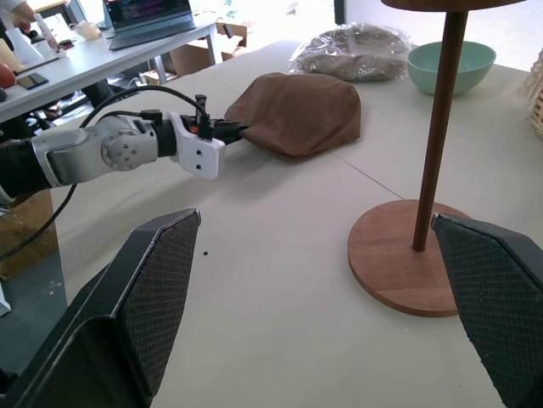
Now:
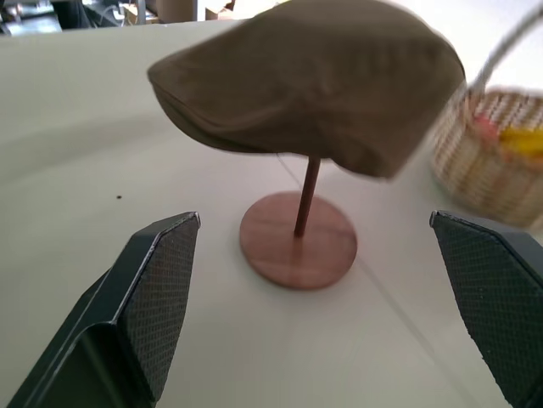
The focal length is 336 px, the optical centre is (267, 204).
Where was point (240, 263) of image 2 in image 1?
[366, 296]
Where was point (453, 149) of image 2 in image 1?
out of view
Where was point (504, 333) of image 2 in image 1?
on the gripper
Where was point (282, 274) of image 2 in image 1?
[423, 298]
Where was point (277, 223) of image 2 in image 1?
[391, 240]
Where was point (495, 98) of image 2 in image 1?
out of view
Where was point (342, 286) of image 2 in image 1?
hidden
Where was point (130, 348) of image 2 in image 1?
on the gripper
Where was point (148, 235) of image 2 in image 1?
on the gripper
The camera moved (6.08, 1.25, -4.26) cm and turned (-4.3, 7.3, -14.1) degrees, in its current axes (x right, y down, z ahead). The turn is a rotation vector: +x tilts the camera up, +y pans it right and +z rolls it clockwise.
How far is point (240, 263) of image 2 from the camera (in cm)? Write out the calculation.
Same point in image 1: (366, 296)
Lens distortion: small
Without the rotation = (366, 296) rotated by (4.3, -7.3, 14.1) degrees = (299, 283)
Disparity in x = 299 - 240 = 59 px
Pixels from centre = 299 - 267 = 32 px
Depth = (focal length · move right - pixels from centre · move ahead) / disparity = (336 · 6.08 - 32 · (-4.26)) / 59 = (2042.88 - (-136.32)) / 59 = 2179.2 / 59 = 36.9 cm
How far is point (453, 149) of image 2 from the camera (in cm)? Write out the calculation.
Same point in image 1: out of view, so can't triangulate
Depth ≈ 45.0 cm
